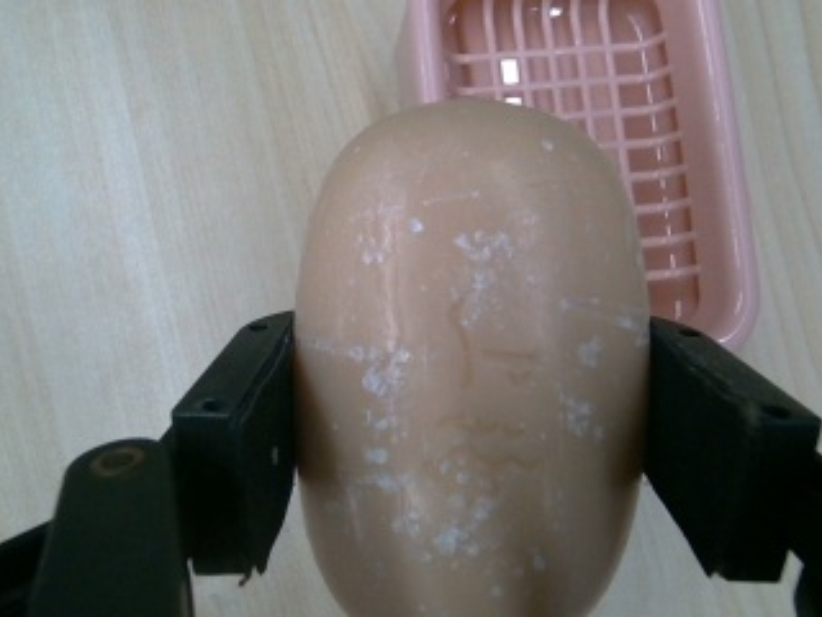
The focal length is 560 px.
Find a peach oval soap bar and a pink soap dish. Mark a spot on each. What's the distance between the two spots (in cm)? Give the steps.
Peach oval soap bar: at (473, 322), depth ≈ 7.1 cm
Pink soap dish: at (612, 62), depth ≈ 16.3 cm
Difference in the image plane ≈ 9.0 cm
Depth difference = 16.3 - 7.1 = 9.2 cm
Total distance = √(difference in the image plane² + depth difference²) = √(9.0² + 9.2²) = 12.9 cm
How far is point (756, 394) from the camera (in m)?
0.069
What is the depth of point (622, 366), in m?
0.080
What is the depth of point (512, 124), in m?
0.078
